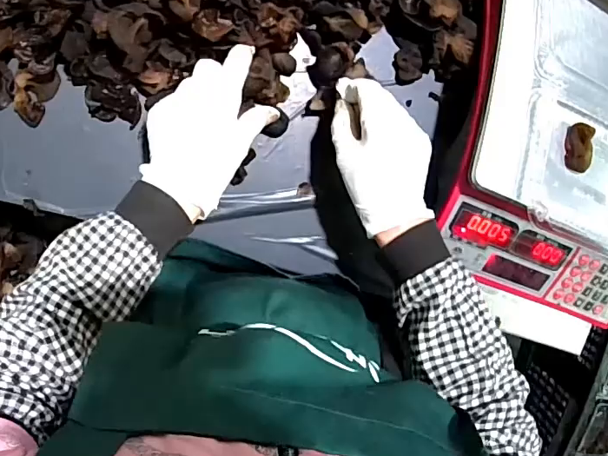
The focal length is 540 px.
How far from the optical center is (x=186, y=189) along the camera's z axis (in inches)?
16.71

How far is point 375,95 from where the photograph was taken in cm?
43.3

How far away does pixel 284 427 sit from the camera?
0.780 ft

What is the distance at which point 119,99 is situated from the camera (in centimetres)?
46.2

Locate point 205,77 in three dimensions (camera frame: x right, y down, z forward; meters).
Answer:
(-0.077, -0.126, 0.431)

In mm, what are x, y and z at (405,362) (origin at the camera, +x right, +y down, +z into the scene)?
(98, 117, 474)

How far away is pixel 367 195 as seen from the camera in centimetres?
44.0

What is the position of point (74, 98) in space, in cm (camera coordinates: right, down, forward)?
(-21.4, -13.0, 47.3)

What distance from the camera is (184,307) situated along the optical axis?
420mm

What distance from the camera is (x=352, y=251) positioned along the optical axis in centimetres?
55.0

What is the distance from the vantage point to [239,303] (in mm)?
428

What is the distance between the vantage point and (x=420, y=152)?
0.46 meters
